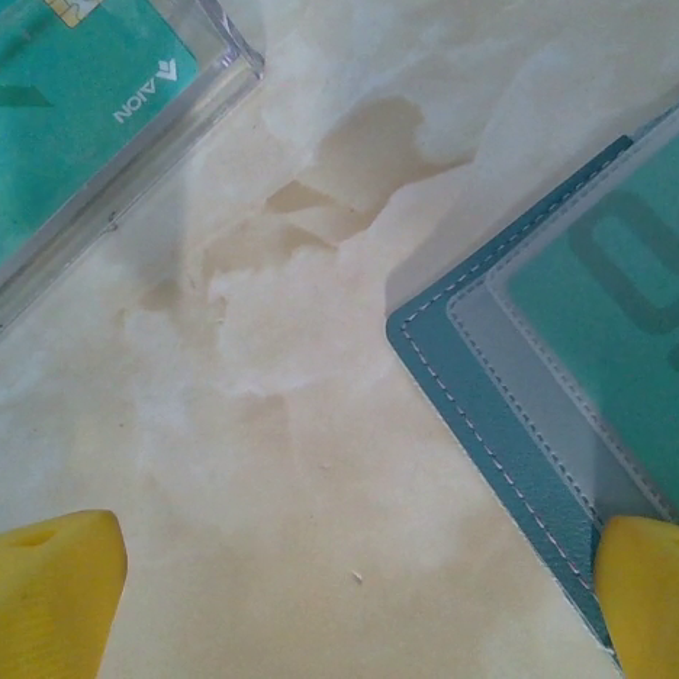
Which ways, and how much each, should the gripper shift so its fingertips land on the teal credit card at (55, 92), in meters? 0.065m left / 0.066m up / 0.061m forward
